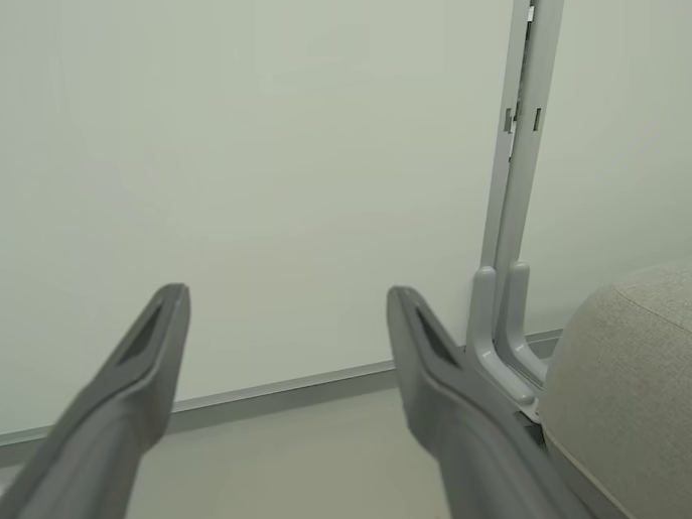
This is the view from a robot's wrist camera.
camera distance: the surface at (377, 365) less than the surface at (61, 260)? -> No.
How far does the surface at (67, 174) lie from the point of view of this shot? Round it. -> 22 in.
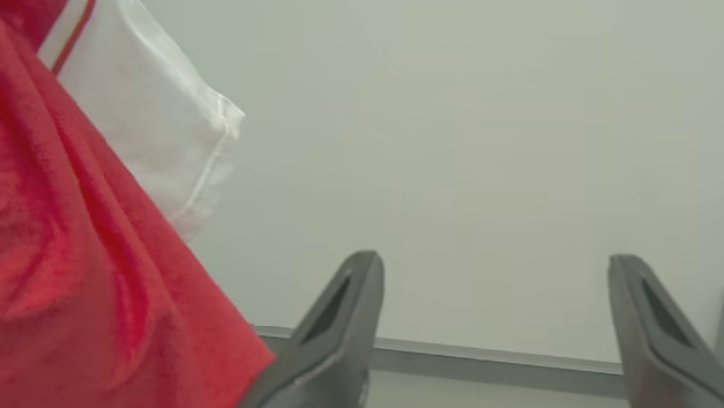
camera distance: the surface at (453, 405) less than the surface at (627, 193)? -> No.
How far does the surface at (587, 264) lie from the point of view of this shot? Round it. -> 28 in.
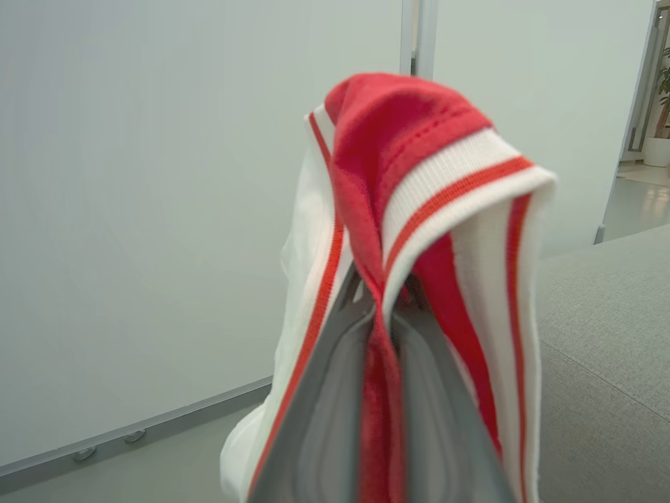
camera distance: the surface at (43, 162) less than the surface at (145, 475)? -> Yes.
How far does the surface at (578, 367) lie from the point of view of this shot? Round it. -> 16 in.
